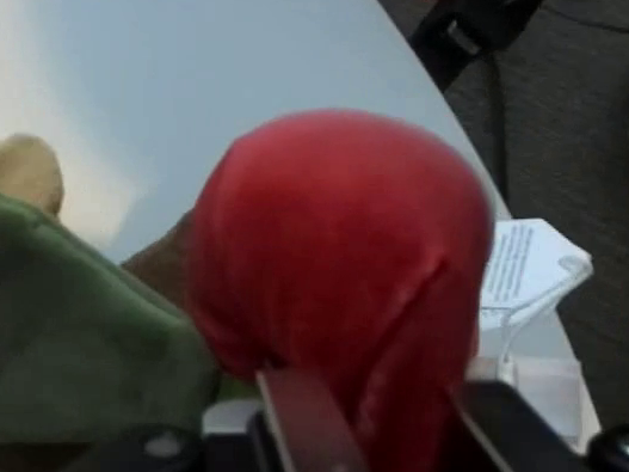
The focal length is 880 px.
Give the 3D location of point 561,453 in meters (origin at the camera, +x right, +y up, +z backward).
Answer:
(0.031, -0.028, -0.118)

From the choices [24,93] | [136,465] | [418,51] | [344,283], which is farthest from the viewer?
[418,51]

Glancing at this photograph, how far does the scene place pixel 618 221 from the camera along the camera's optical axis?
3.926 ft

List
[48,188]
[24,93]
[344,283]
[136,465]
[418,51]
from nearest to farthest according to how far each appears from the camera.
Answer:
1. [136,465]
2. [344,283]
3. [48,188]
4. [24,93]
5. [418,51]

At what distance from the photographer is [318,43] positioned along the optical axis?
0.298 m

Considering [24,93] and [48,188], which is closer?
[48,188]

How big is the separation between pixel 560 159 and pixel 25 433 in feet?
3.496

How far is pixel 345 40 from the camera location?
30.0 cm

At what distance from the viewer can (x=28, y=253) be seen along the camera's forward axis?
18.1 centimetres

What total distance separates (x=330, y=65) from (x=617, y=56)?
1026 mm

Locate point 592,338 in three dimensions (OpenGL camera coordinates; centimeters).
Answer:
(34.3, -13.0, -116.3)

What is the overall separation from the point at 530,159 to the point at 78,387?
3.396 feet

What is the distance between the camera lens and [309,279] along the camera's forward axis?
0.133 m

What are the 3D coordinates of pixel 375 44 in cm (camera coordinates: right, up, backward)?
(1.9, 6.4, -30.3)

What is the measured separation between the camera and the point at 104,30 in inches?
10.75

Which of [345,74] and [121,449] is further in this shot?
[345,74]

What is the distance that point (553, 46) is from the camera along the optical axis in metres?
1.198

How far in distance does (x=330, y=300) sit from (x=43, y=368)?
0.085m

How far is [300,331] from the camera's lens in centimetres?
13.4

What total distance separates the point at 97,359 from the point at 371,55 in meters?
0.160

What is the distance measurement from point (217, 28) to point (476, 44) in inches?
3.42

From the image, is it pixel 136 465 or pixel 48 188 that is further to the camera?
pixel 48 188

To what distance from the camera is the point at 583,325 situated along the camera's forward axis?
3.807 feet
